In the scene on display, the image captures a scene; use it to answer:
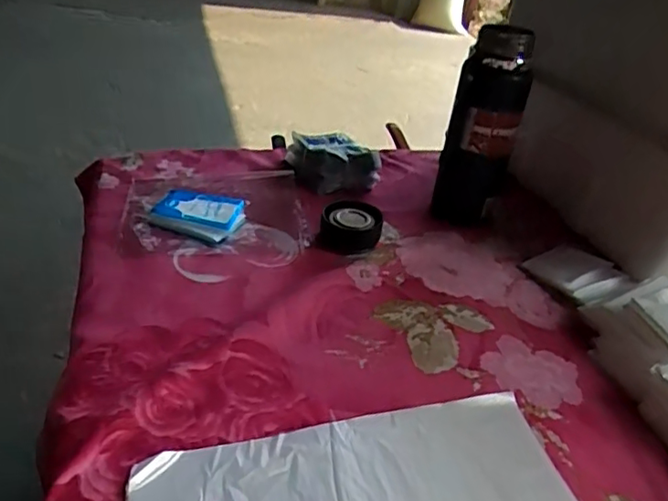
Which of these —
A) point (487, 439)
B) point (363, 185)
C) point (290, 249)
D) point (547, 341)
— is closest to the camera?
point (487, 439)

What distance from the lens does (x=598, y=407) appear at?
501 mm

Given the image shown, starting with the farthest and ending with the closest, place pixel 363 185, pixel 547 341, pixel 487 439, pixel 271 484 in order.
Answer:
pixel 363 185 > pixel 547 341 > pixel 487 439 > pixel 271 484

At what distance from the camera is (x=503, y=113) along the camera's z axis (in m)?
0.617

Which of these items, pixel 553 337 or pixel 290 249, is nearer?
pixel 553 337

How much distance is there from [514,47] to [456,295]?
25.5 centimetres

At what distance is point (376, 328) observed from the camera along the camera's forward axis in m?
0.550

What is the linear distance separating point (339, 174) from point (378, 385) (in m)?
0.302

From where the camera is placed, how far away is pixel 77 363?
0.484m

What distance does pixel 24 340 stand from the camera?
1.378 metres

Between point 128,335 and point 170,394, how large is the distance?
0.260ft

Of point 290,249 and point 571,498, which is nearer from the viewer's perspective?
point 571,498

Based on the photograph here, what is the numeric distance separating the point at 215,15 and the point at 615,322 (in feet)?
3.901

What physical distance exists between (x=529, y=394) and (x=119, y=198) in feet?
1.581

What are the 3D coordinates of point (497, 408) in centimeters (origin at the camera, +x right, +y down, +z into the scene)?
(13.1, 12.7, 48.1)

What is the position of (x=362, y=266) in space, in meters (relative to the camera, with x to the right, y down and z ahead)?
(0.029, 0.016, 0.610)

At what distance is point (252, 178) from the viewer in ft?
2.335

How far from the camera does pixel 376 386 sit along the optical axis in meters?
0.491

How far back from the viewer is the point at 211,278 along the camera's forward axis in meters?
0.585

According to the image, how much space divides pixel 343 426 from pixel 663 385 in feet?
0.881

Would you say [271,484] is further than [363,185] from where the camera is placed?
No

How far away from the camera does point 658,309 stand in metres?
0.517

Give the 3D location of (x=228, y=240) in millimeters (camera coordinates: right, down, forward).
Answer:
(-111, -10, 631)
